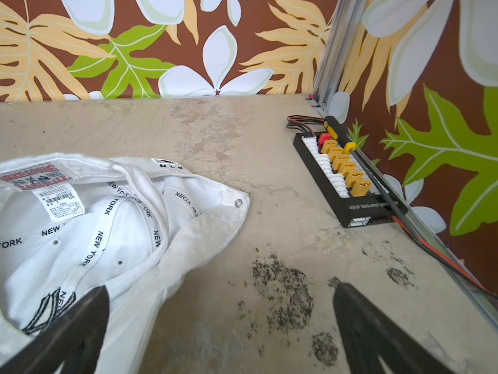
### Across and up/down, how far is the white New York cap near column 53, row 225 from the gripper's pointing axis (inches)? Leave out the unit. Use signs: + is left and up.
(+6.0, -1.9)

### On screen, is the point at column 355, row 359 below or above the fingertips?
below

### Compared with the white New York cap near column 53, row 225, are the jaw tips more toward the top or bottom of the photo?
bottom

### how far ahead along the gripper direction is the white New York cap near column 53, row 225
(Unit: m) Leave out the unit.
0.100

